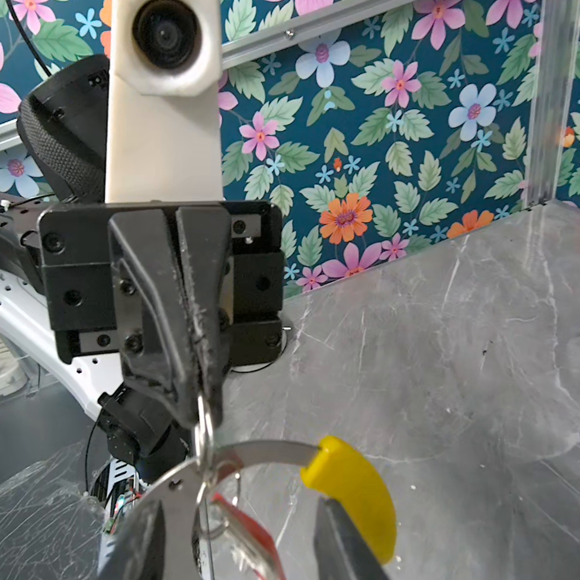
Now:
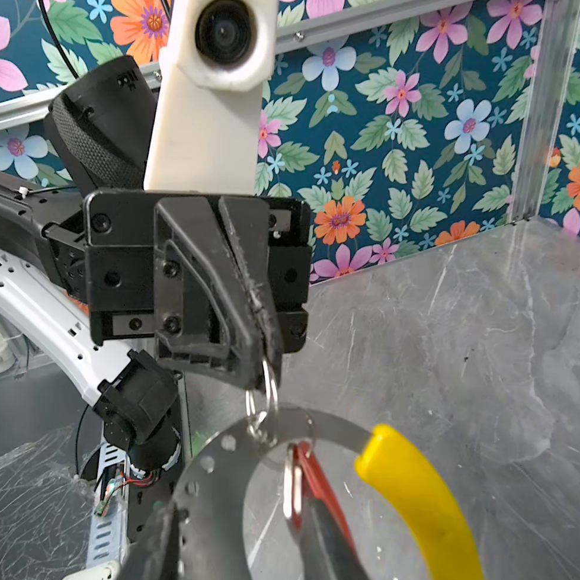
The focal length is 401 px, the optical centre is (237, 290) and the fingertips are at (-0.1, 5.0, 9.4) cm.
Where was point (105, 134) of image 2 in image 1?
[77, 136]
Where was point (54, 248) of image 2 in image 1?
[36, 259]
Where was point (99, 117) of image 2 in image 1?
[70, 119]
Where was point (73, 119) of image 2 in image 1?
[41, 122]
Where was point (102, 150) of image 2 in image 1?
[70, 154]
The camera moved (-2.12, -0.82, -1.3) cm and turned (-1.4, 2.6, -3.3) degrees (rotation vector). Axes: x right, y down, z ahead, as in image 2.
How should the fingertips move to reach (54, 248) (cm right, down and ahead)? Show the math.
Same point in image 1: (36, 259)
Lens distortion: small
Without the rotation = (36, 259) rotated by (1.4, -2.6, 3.3) degrees = (15, 236)
Disparity in x = 15 − 54 = -39 px
Pixels from centre = 15 − 237 = -222 px
Depth = (focal length × move right − pixels from centre × move ahead) ÷ disparity = (401 × (-2.12) − (-222) × (-1.3)) ÷ (-39) = (-850.12 − 288.6) ÷ (-39) = -1138.72 ÷ (-39) = 29.2 cm
Right of the camera ≈ -13.4 cm
Down from the camera ≈ -2.9 cm
From the fingertips = (right, down, depth) − fingertips = (-13.4, -2.9, 29.2) − (-0.1, 5.0, 9.4) = (-13.3, -7.9, 19.8) cm
Between the fingers? no
